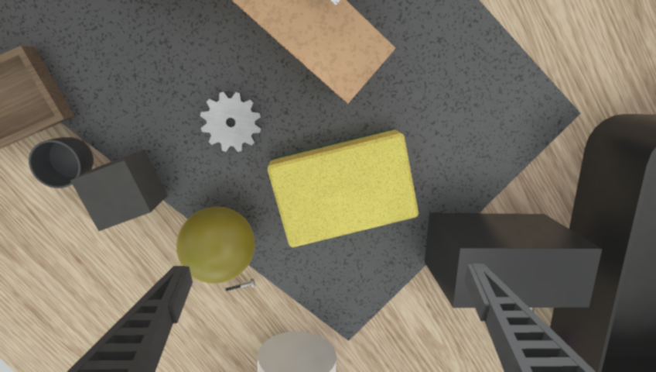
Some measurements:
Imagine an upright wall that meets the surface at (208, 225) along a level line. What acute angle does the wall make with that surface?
38°
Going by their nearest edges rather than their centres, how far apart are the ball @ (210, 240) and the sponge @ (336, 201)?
2.3 centimeters
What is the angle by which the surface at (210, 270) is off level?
15°
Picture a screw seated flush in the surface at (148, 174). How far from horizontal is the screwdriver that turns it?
0°
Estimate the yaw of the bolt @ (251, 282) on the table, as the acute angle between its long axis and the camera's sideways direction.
14°
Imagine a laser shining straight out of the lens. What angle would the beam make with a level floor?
74°
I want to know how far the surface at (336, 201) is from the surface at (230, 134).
9.3 centimeters
